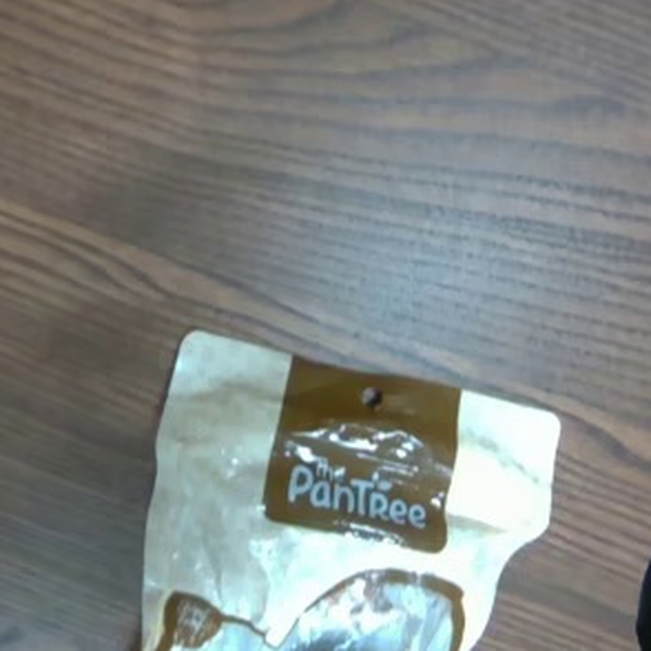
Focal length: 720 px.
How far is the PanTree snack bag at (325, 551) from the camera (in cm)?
28.0
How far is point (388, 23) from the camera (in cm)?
28.5
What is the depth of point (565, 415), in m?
0.290
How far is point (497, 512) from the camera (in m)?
0.275
